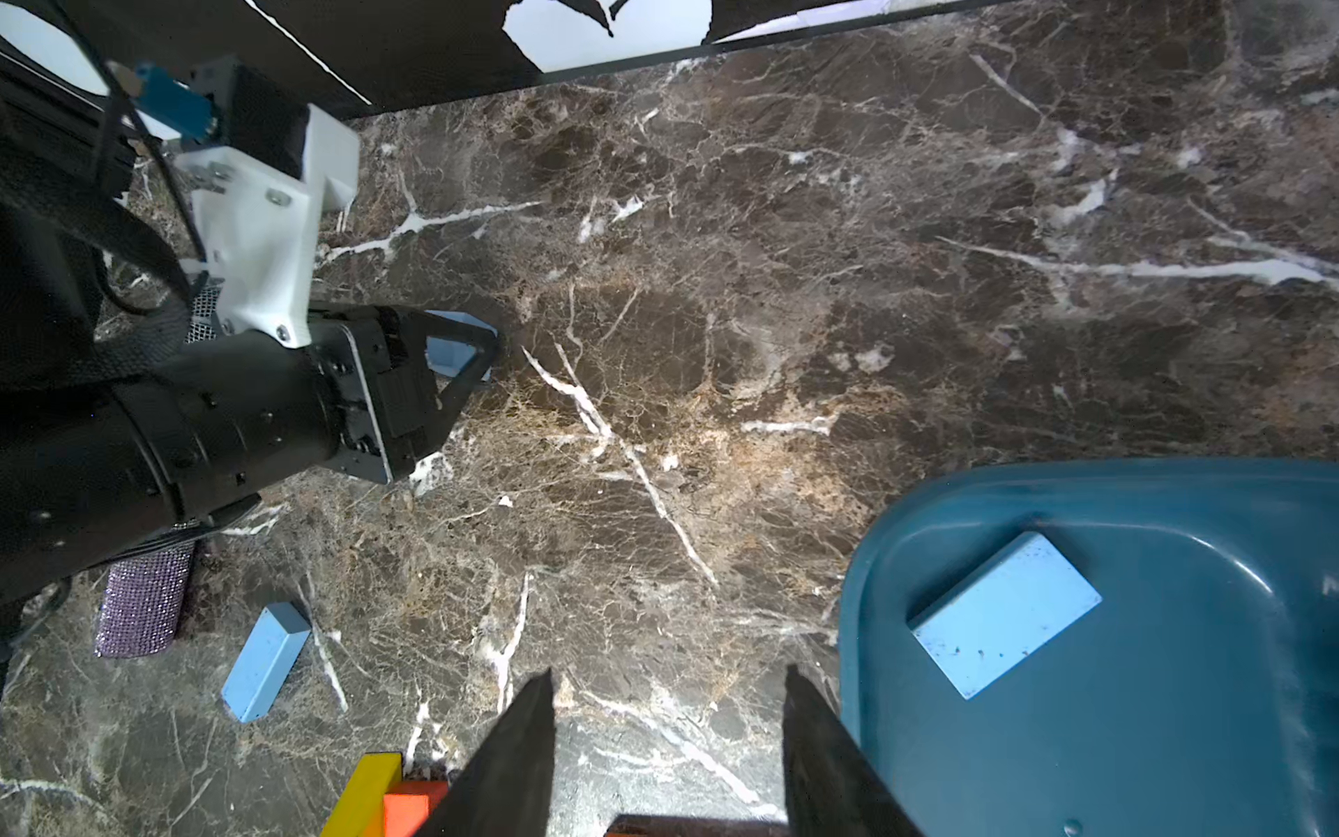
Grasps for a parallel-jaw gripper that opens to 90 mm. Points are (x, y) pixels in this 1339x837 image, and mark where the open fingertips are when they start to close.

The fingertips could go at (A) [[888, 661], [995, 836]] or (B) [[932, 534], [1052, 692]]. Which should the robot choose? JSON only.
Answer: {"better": "B", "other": "misses"}

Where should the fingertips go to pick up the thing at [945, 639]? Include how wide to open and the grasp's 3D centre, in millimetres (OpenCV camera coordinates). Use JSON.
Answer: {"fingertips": [[942, 551], [1045, 671]], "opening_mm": 52, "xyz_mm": [132, 67, 188]}

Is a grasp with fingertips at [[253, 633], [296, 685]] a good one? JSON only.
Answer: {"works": true}

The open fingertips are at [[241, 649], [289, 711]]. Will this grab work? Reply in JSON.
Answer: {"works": true}

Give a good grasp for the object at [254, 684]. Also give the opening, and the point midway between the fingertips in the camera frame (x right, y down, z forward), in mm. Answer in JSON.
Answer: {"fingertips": [[255, 725], [313, 617]], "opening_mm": 75, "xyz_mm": [-240, 143, 297]}

